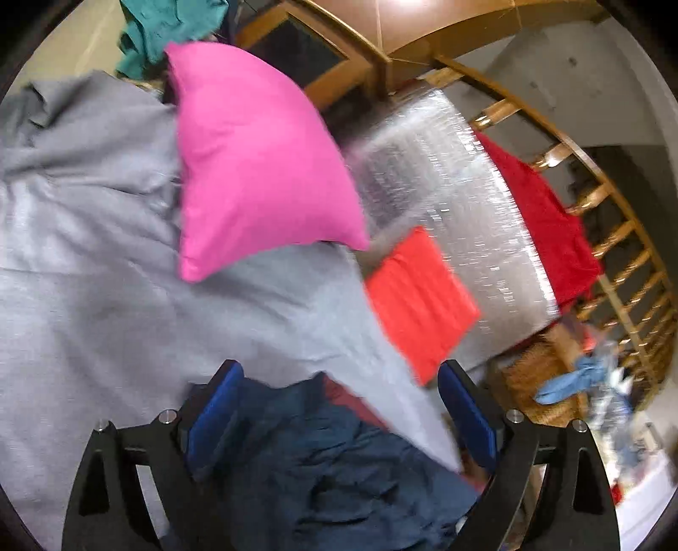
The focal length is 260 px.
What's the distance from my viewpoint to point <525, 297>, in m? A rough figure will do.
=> 0.80
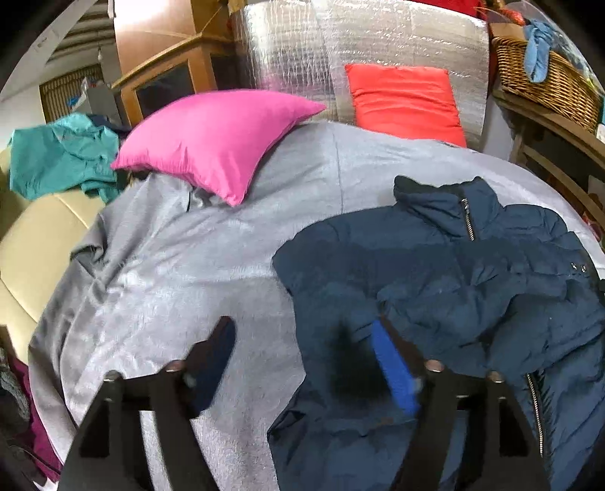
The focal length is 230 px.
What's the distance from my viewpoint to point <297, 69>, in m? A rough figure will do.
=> 0.67
